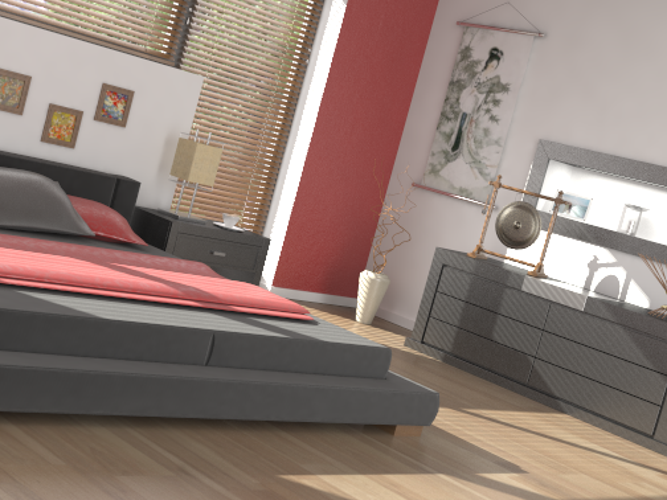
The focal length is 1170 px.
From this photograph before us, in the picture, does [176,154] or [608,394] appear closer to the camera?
[608,394]

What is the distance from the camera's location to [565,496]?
4.33m

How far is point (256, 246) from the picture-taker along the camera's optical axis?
648 centimetres

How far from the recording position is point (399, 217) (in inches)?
307

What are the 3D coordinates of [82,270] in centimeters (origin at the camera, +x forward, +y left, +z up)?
(411, 89, -7)

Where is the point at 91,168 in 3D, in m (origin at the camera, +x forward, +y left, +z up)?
(6.16, 1.28, 0.43)

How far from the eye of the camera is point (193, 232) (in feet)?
20.2

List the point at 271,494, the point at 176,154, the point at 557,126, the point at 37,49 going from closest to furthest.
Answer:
the point at 271,494
the point at 37,49
the point at 176,154
the point at 557,126

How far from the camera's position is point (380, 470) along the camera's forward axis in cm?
398

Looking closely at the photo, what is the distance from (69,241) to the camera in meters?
5.13

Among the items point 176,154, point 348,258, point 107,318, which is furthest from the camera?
point 348,258

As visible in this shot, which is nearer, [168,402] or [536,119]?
[168,402]

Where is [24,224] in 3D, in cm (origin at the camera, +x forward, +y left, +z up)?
(498, 132, 11)

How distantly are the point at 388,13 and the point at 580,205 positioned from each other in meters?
1.74

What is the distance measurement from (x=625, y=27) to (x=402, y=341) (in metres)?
2.22

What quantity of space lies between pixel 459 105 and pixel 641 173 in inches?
55.3

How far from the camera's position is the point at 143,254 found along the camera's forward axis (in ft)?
16.4

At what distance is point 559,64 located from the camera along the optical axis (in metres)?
7.05

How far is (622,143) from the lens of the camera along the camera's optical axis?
6.69m

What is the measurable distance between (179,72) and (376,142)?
1758 mm

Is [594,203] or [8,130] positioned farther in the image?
[594,203]

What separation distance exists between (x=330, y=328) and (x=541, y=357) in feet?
6.27

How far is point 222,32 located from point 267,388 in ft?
11.4
